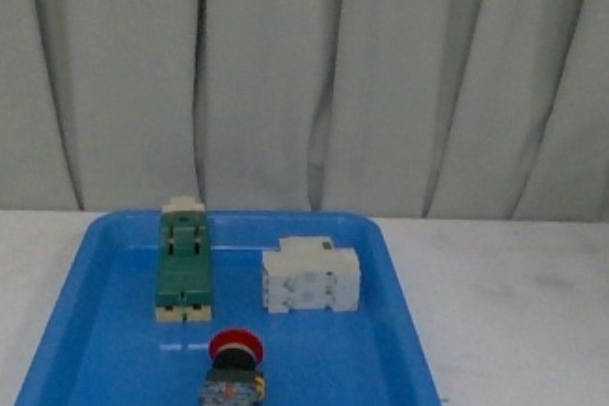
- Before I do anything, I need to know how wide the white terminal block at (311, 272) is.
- About 7.8 cm.
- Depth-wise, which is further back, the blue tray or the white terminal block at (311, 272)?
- The white terminal block.
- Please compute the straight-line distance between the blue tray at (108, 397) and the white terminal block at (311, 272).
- About 19.1 cm.
